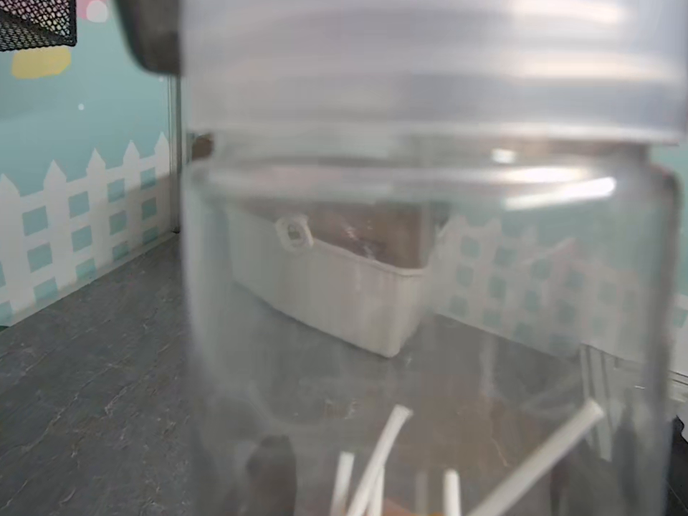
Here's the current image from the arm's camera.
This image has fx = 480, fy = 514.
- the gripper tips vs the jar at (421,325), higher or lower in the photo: lower
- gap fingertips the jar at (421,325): 58 millimeters
